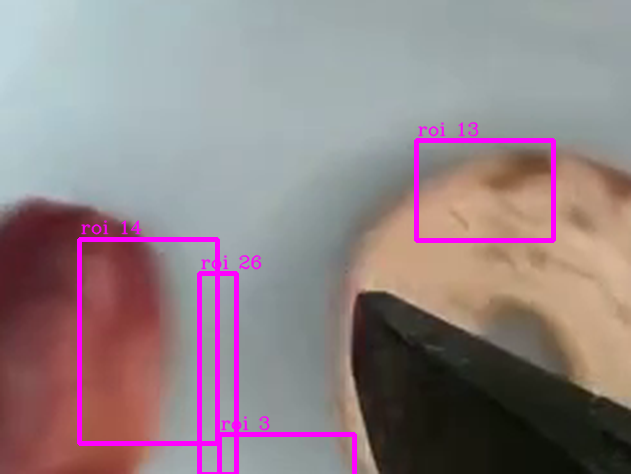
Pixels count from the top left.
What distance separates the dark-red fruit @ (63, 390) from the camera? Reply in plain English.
Approximately 18.5 centimetres.
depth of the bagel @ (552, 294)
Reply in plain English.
The camera is 23.3 centimetres from the bagel @ (552, 294).
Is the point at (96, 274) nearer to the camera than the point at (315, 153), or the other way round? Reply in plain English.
It's the point at (96, 274).
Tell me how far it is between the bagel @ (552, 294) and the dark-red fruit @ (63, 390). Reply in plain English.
approx 12.6 centimetres
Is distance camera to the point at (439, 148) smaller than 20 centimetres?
No.
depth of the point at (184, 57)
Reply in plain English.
25.2 centimetres.
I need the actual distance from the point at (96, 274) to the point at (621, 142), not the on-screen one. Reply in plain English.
The distance is about 15.4 centimetres.
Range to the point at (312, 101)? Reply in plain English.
The camera is 25.5 centimetres from the point at (312, 101).
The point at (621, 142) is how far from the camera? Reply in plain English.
26.0 centimetres or so.
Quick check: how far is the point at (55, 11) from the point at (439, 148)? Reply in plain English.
Around 12.2 centimetres, point to point.
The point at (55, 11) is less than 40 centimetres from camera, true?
Yes.
